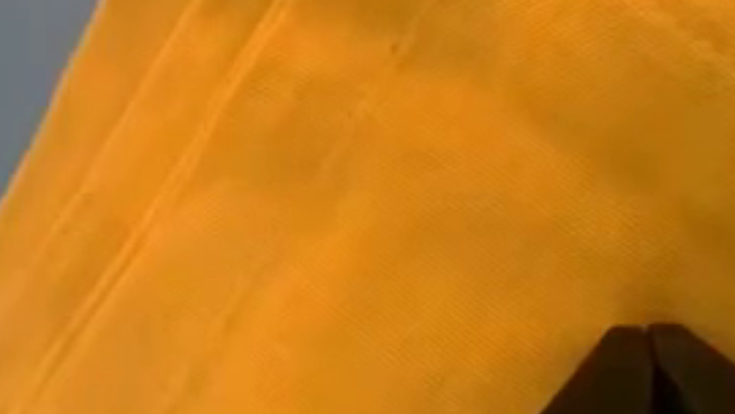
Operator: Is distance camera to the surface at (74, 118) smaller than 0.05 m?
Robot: No.
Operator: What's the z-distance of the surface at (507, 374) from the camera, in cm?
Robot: 11.4 cm.
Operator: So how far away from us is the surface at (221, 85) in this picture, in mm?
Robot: 126 mm.
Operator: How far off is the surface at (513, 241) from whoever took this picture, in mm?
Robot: 113 mm.
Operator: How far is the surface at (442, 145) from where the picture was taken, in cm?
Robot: 11.6 cm.
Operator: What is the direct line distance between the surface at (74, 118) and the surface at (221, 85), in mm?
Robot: 23 mm.
